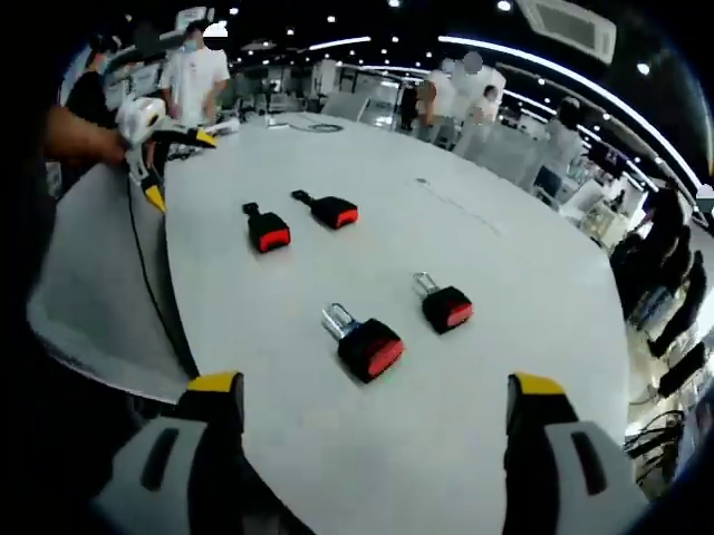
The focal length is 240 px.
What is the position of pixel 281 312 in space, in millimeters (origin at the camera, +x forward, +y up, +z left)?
(241, -43, 90)

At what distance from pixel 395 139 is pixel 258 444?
996 millimetres

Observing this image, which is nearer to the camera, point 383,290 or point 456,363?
point 456,363

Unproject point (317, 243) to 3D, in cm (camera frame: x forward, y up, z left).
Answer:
(32.7, 4.2, 6.7)

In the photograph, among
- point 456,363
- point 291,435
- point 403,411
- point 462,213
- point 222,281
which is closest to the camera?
point 291,435

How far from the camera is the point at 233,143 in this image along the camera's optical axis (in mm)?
636

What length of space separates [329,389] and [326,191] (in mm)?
364

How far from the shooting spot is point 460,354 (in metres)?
0.236

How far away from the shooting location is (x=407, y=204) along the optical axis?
448 millimetres

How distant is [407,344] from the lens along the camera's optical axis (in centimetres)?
23.8

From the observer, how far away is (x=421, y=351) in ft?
0.770

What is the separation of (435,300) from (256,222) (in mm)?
258

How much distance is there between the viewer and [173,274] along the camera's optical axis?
244 mm

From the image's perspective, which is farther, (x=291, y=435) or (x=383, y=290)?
(x=383, y=290)

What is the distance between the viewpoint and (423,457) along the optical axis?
0.516 ft

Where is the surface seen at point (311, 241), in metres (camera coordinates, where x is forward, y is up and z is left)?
(0.328, 0.045, 0.076)

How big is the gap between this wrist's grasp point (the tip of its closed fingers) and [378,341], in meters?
0.080

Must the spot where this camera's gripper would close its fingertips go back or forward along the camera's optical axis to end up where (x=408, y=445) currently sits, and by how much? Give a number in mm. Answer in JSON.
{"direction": "forward", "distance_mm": 40}

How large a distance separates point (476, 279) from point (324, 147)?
1.905 ft

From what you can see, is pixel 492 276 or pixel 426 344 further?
pixel 492 276

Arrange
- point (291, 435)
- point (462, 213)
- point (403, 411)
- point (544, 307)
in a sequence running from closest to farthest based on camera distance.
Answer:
point (291, 435)
point (403, 411)
point (544, 307)
point (462, 213)

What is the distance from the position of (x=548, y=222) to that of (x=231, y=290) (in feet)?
2.747

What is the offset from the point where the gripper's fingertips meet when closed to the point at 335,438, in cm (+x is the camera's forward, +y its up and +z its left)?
(3.8, -7.8, 2.9)

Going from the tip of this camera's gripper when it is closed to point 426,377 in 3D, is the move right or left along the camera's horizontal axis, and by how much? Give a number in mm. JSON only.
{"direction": "right", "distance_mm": 58}

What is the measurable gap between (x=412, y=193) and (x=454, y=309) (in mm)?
326

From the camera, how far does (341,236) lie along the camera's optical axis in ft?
1.129

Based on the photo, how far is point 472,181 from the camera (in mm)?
643
